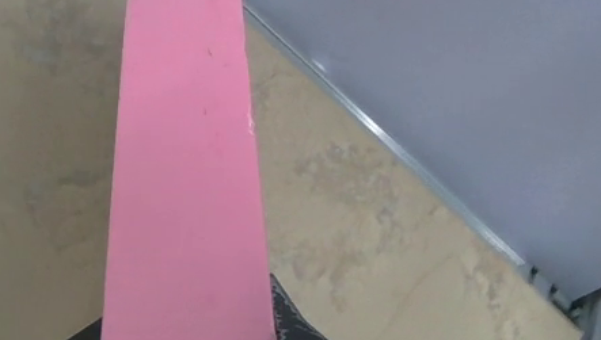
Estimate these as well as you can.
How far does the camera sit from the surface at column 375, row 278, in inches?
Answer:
Its depth is about 20.6 in.
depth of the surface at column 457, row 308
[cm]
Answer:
I'd estimate 55.6 cm.
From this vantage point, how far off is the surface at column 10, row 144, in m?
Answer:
Somewhere near 0.410 m.
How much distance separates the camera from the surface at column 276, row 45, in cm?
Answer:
It's about 67.6 cm away.
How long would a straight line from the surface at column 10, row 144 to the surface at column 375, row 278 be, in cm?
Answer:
Roughly 32.2 cm in a straight line.
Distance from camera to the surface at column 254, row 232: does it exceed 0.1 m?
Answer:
no
